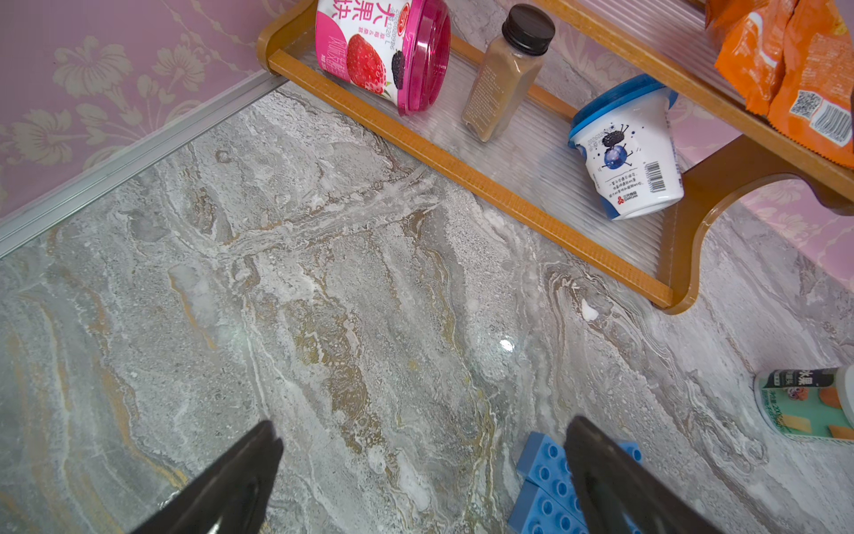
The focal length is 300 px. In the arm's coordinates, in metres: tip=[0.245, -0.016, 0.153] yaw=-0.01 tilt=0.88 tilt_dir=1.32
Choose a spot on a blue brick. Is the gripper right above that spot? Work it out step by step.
Blue brick: pixel (538, 516)
Where the gripper would land: (370, 408)
Gap right in the picture ≈ 0.119 m
Gap up in the picture ≈ -0.066 m
Picture right, in the arm's axes = (cos(yaw), sin(yaw)) = (cos(-0.01), sin(-0.01)) = (1.000, -0.010)
Picture up, in the arm's axes = (-sin(yaw), cos(yaw)) = (0.010, 1.000)
Move = gap right × picture right + gap up × picture up = 0.119 × (1.000, -0.010) + (-0.066) × (0.010, 1.000) = (0.118, -0.067) m
New position = tip + move = (0.245, -0.016) + (0.118, -0.067) = (0.363, -0.083) m
Distance to move = √(0.118² + (-0.067)²) = 0.136 m
Lined up (within 0.02 m)? 0.136 ≥ 0.02, so no
